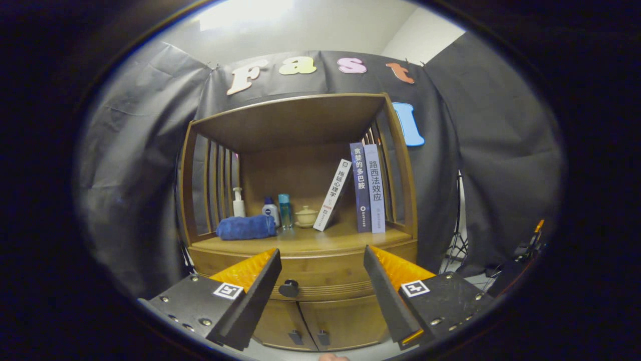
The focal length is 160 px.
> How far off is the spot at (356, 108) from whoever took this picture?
0.432 m.
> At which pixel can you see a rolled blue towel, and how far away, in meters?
(246, 227), 0.426 m
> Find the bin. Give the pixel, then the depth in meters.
Not in frame.
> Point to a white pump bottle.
(238, 203)
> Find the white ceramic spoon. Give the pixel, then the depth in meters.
Not in the image.
